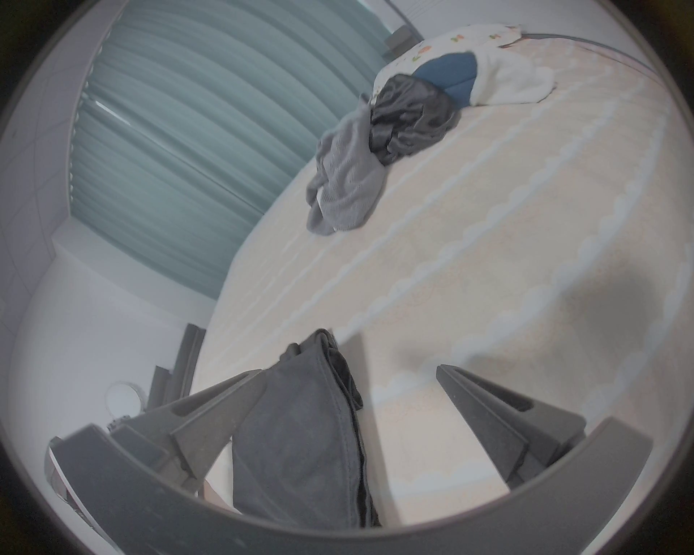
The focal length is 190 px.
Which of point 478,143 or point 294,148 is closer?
point 478,143

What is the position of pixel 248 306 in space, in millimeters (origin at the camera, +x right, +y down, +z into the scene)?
(-284, 82, 498)

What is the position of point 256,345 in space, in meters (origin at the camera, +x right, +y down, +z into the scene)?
(-0.186, 0.137, 0.351)

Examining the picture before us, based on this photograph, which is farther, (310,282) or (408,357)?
(310,282)

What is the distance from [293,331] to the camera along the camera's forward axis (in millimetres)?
272

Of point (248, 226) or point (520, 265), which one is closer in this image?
point (520, 265)

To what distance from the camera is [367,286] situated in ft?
0.68

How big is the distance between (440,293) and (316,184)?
1.093 ft

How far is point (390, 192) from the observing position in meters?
0.26

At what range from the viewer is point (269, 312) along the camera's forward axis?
0.37 metres

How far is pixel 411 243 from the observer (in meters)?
0.19

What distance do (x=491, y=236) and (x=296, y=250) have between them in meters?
0.37

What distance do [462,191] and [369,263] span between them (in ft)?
0.42

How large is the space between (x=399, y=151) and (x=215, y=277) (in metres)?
2.45

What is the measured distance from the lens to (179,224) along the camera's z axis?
56.09 inches

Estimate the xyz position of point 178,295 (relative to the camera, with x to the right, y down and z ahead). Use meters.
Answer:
(-2.194, 0.220, 1.921)

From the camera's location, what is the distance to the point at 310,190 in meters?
0.39

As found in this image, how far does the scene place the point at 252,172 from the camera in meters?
1.27

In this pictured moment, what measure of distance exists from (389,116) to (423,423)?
38.8 centimetres

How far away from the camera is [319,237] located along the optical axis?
1.146ft

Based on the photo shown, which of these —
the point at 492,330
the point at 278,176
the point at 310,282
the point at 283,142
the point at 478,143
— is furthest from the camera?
the point at 278,176

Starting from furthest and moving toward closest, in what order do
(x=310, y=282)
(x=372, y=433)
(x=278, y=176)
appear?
(x=278, y=176) → (x=310, y=282) → (x=372, y=433)

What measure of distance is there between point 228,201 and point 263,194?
0.33 m
